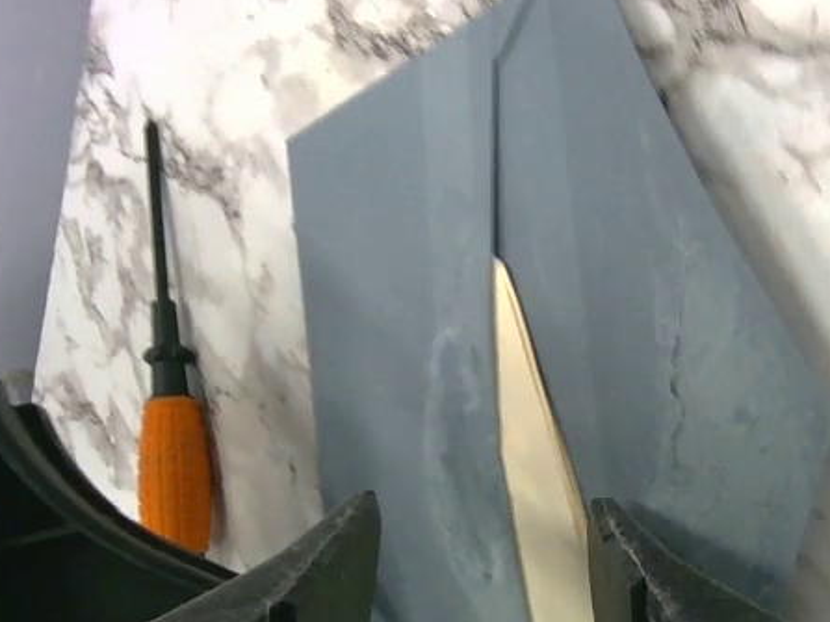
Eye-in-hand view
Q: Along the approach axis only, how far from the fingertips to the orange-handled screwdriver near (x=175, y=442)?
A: About 3.7 in
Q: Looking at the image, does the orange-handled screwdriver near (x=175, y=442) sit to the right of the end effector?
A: No
